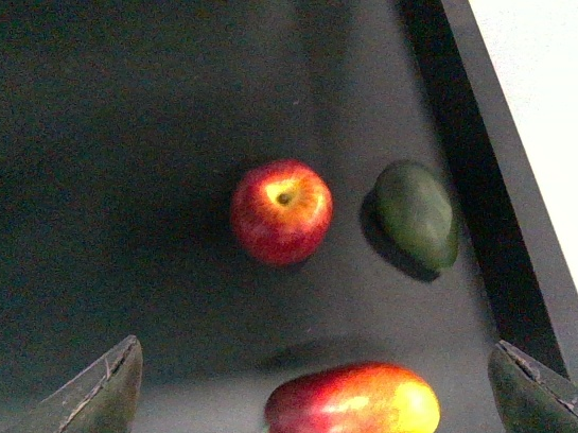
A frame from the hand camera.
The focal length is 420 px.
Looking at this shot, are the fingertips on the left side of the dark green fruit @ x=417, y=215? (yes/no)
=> yes
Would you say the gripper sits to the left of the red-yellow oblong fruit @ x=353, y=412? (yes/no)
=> yes
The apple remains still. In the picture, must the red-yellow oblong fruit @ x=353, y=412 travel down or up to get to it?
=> up
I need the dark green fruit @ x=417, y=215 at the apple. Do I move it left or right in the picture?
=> left
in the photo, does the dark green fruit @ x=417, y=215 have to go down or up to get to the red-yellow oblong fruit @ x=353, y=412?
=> down
